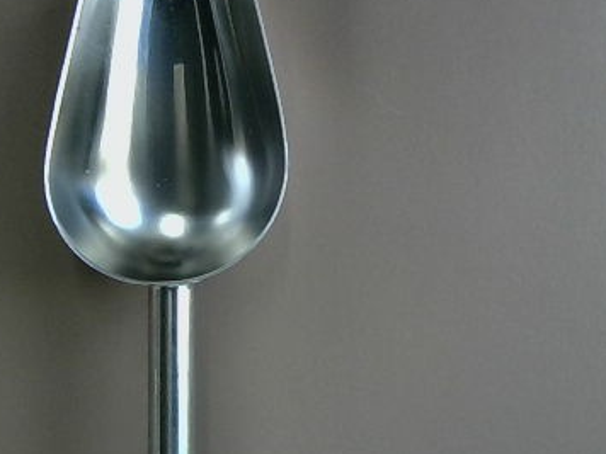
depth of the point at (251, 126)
Roughly 32.8 cm
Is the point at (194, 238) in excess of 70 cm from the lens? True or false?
False
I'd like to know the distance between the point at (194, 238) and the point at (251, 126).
Roughly 5.2 cm
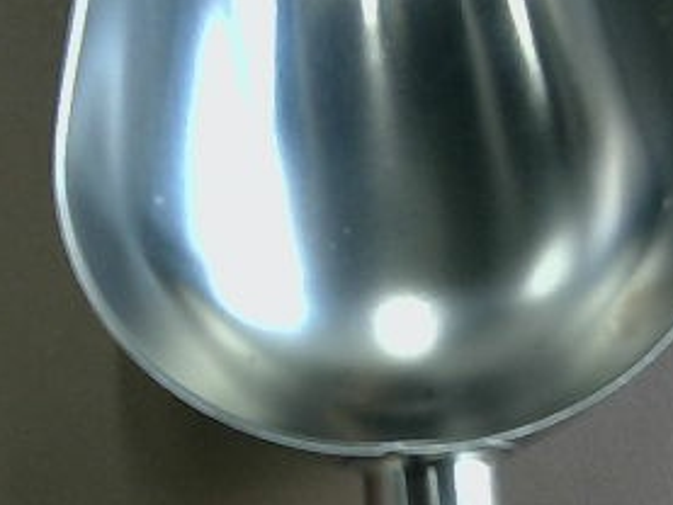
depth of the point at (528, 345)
Roughly 16.5 cm
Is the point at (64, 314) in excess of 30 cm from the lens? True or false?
False
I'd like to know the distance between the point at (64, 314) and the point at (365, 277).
Roughly 5.9 cm
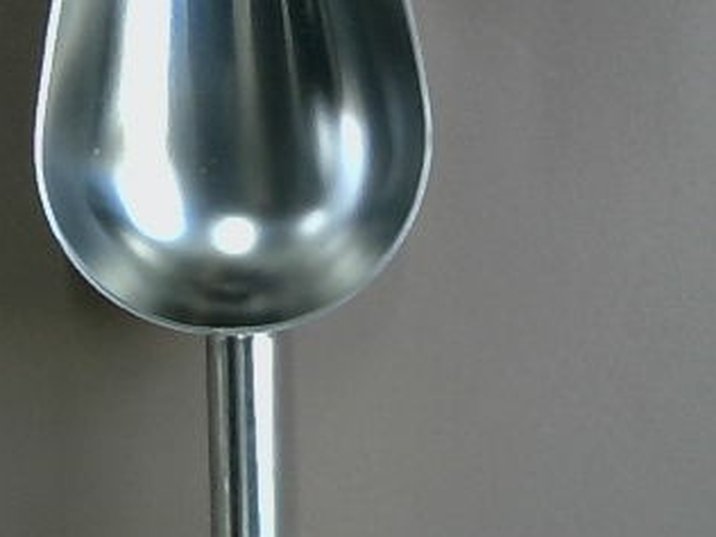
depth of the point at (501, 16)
Roughly 28.3 cm
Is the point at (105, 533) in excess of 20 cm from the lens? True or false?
True
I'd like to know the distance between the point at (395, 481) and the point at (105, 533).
Roughly 8.5 cm
